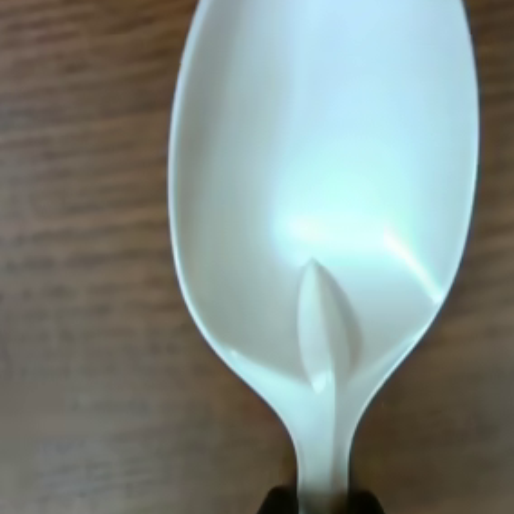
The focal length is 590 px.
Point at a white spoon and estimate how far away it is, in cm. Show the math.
Pixel: (323, 178)
Endpoints: (174, 252), (462, 252)
Apparent size = 462 - 174 = 288 px
True size ≈ 4.1 cm
Depth = focal length × true size / apparent size = 590 × 4.1 / 288 = 8.4 cm
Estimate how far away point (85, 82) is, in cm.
7.7
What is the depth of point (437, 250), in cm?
8.3
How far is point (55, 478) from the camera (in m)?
0.10
